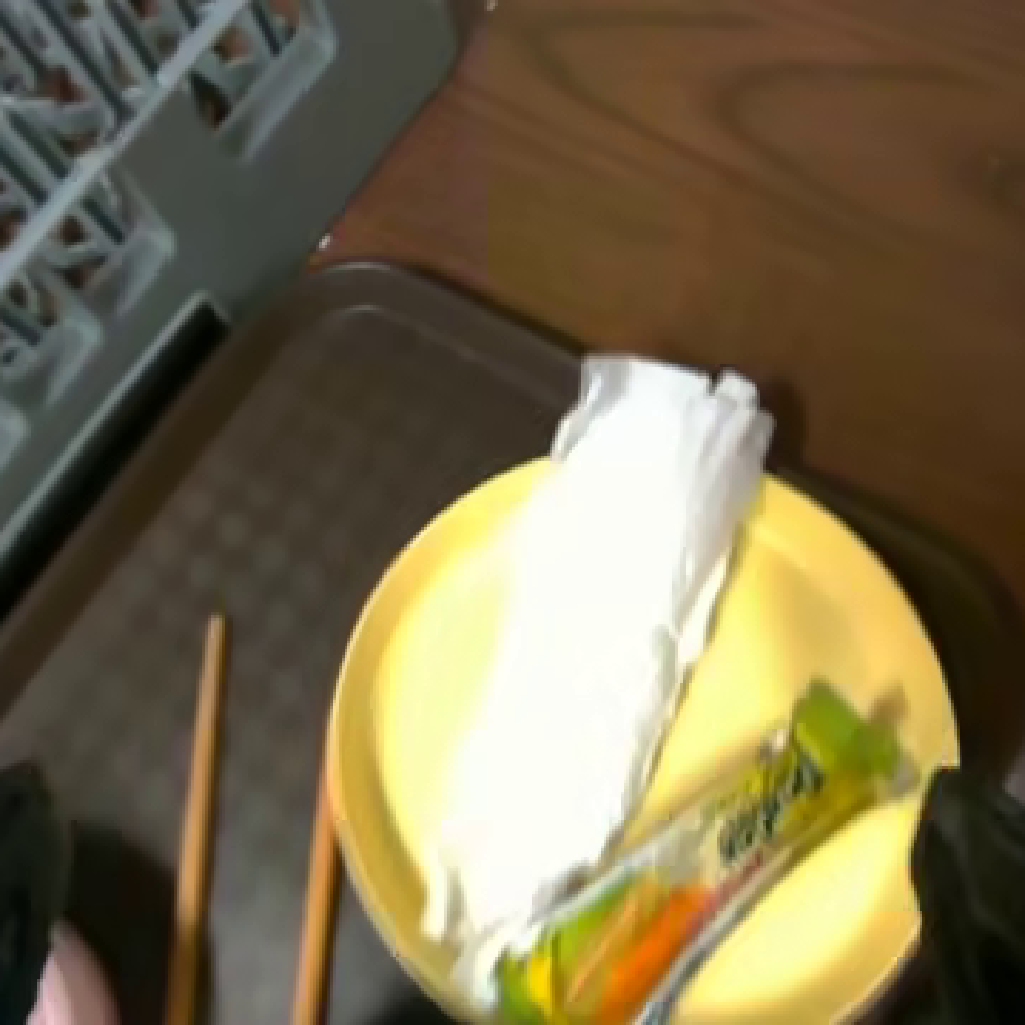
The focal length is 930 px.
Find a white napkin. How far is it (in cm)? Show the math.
Position in the image: (630, 516)
Edge pixels: (495, 650), (673, 711)
Size in the image = sqrt((673 - 495)**2 + (711 - 650)**2) = 188 px
Actual size ~ 6.0 cm
Depth = focal length * actual size / size in the image = 930 * 6.0 / 188 = 29.7 cm
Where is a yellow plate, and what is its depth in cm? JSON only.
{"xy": [812, 616], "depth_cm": 29.4}
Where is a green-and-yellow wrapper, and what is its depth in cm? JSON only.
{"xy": [605, 958], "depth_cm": 25.2}
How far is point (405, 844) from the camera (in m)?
0.292
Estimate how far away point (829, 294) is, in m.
0.338
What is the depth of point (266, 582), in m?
0.331
